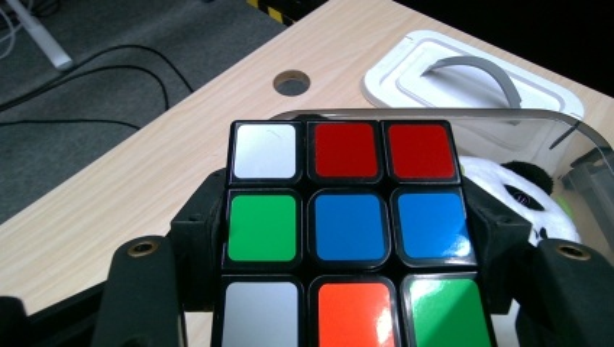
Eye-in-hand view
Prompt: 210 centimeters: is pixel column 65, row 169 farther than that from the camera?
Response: No

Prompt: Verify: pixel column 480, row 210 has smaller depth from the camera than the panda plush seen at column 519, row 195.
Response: Yes

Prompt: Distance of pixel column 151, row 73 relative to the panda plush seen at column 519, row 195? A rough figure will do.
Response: 148 centimeters

